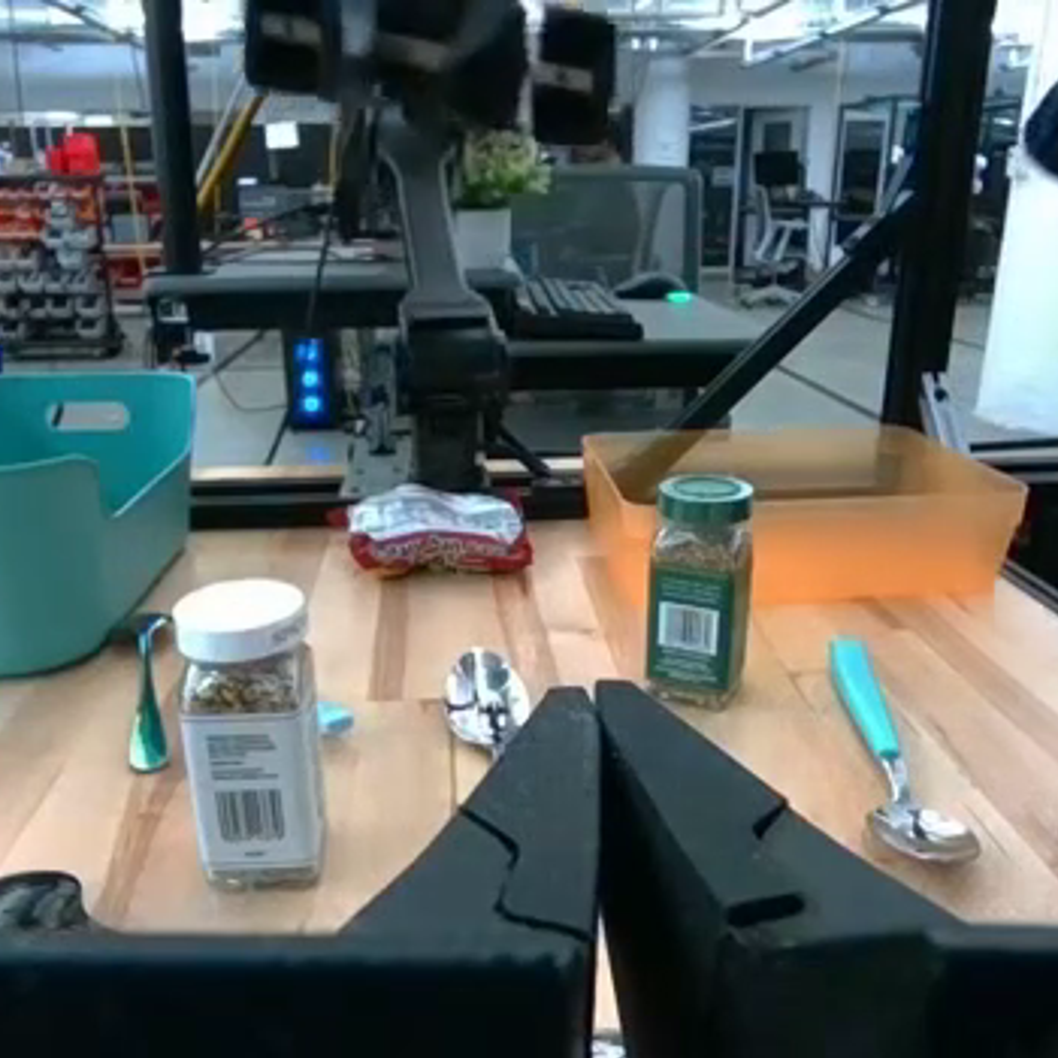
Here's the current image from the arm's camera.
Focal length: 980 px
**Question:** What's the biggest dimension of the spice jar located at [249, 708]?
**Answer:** ~0.113 m

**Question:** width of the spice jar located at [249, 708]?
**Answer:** ~0.047 m

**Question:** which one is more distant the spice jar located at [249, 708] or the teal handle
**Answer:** the teal handle

